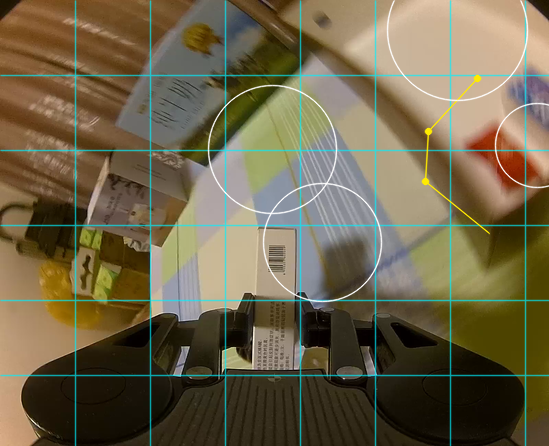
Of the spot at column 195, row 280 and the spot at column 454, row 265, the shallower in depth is the spot at column 454, row 265.
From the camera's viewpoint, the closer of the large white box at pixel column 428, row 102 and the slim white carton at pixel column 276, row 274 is the slim white carton.
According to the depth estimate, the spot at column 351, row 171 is 247 millimeters from the camera.
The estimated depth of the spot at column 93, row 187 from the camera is 1413 millimeters.
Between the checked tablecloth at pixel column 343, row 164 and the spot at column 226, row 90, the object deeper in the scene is the spot at column 226, row 90.
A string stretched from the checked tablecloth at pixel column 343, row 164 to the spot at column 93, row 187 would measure 1761 millimeters.
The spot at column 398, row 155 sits 212 millimeters from the camera.
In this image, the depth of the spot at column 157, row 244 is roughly 532 millimeters.
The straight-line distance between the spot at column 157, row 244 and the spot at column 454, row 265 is 544 millimeters.
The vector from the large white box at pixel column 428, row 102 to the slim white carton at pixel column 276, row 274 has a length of 221 millimeters.
